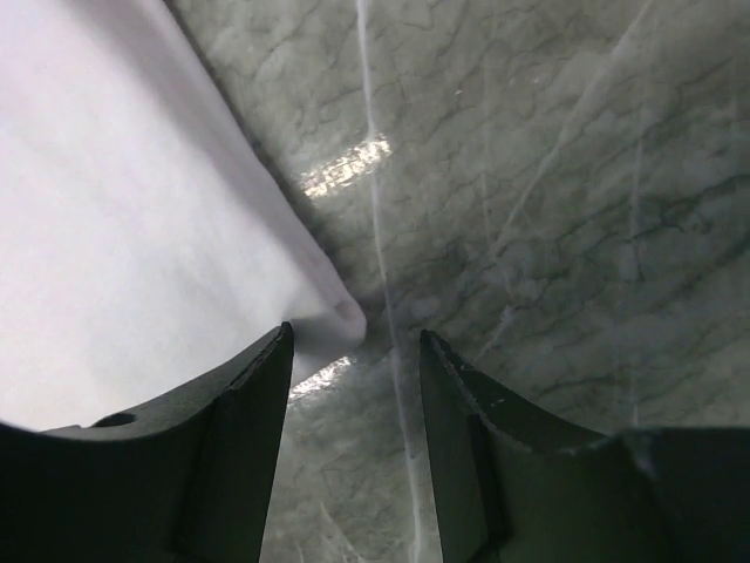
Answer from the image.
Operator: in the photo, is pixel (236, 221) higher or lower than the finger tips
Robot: higher
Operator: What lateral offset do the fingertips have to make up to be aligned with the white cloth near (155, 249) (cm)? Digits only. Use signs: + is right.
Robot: -6.3
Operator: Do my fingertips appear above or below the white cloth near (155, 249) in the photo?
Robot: below
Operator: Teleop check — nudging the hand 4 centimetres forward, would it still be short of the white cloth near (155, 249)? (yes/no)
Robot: no
